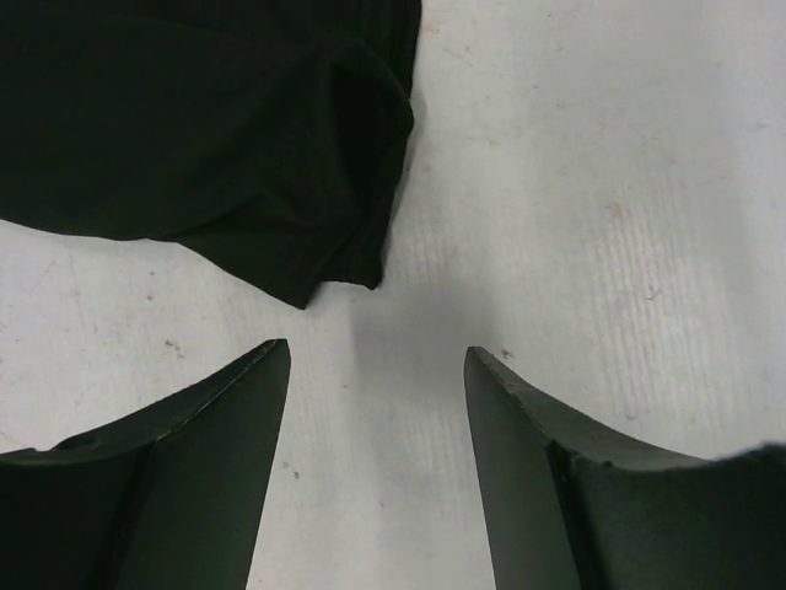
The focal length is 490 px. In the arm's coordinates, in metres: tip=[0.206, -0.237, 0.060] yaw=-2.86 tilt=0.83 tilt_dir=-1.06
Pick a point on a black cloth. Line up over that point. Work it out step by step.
Black cloth: pixel (233, 129)
Going straight down, the gripper lands at: (410, 333)
Error right in the image ≈ -0.074 m
Error up in the image ≈ 0.084 m
Image right, in the arm's axes = (cos(yaw), sin(yaw)) = (cos(-2.86), sin(-2.86)) = (-0.961, -0.278)
Image up, in the arm's axes = (-sin(yaw), cos(yaw)) = (0.278, -0.961)
Move = error right × image right + error up × image up = -0.074 × (-0.961, -0.278) + 0.084 × (0.278, -0.961) = (0.094, -0.060) m
Target = tip + move = (0.206, -0.237) + (0.094, -0.060) = (0.300, -0.297) m
Distance to move = √(0.094² + (-0.060)²) = 0.112 m
Lined up already (within 0.02 m)? 0.112 ≥ 0.02, so no
